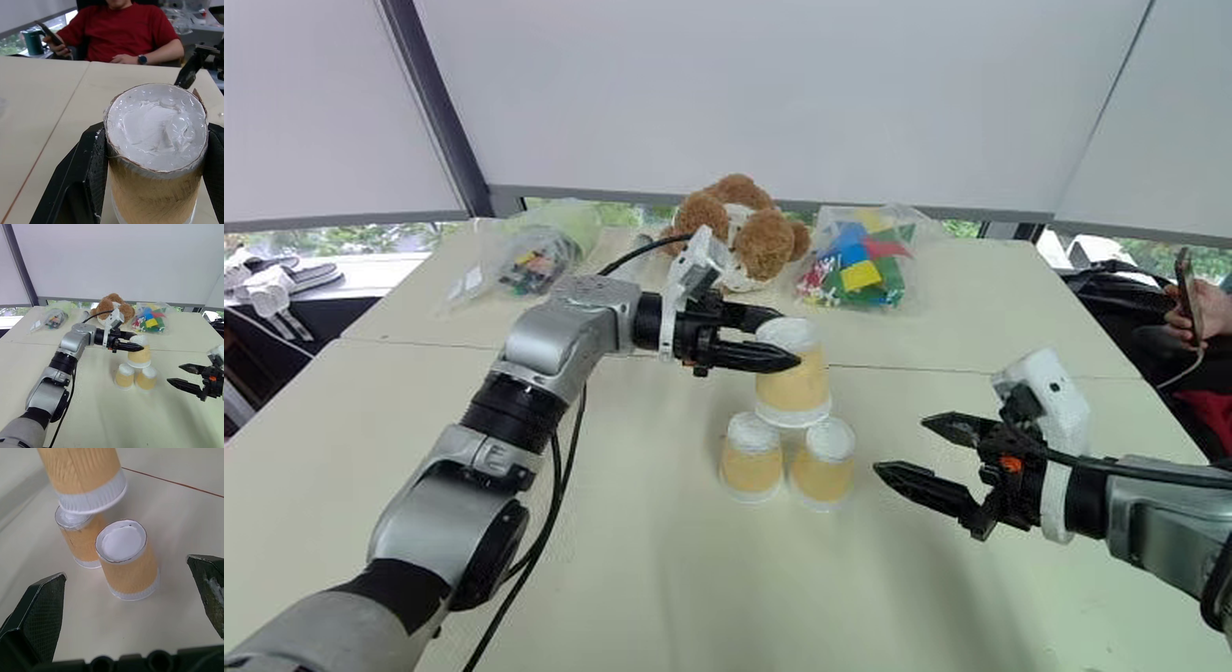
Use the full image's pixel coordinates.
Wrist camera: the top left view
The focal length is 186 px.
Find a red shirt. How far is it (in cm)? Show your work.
Location: (123, 31)
Edges: (61, 36), (173, 29)
Size in the image = sqrt((173 - 61)^2 + (36 - 29)^2) = 112 px
True size ≈ 55.4 cm
Distance = focal length * true size / size in the image = 186 * 55.4 / 112 = 92.0 cm
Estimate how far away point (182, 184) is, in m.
0.078
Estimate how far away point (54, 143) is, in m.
0.309
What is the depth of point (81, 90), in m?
0.449
